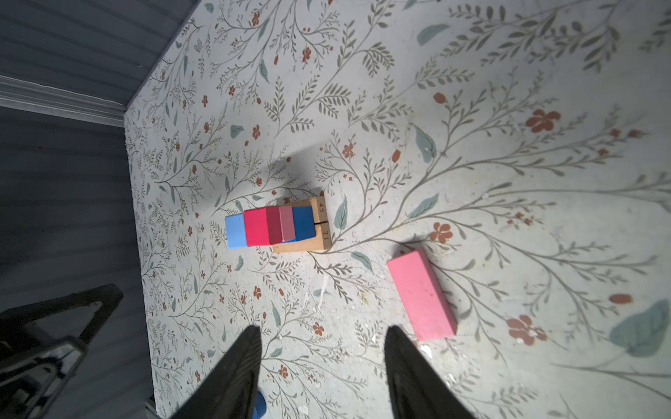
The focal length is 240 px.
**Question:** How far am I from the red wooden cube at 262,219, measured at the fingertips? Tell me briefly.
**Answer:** Something like 0.117m.

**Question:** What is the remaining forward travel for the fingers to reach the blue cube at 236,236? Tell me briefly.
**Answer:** Roughly 0.119m.

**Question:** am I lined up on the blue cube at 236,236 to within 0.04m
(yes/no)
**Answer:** No.

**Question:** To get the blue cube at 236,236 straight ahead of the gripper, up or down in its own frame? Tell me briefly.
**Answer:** Move the gripper down.

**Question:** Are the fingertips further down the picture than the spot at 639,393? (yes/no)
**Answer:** No.

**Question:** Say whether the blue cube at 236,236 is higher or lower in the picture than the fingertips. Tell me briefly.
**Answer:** In the picture, the blue cube at 236,236 appears higher than the fingertips.

